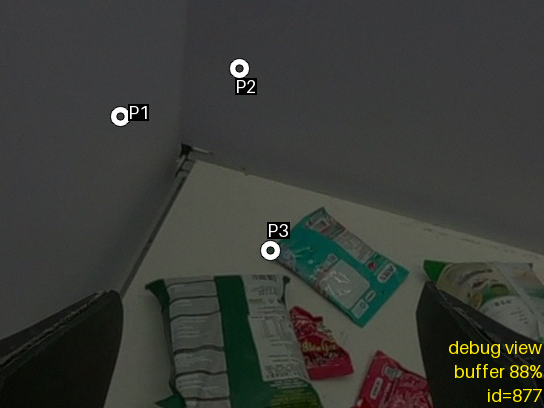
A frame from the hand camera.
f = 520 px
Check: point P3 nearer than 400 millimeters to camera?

No.

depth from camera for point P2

827 millimeters.

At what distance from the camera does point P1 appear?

640 millimeters.

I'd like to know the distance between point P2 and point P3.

292 millimeters.

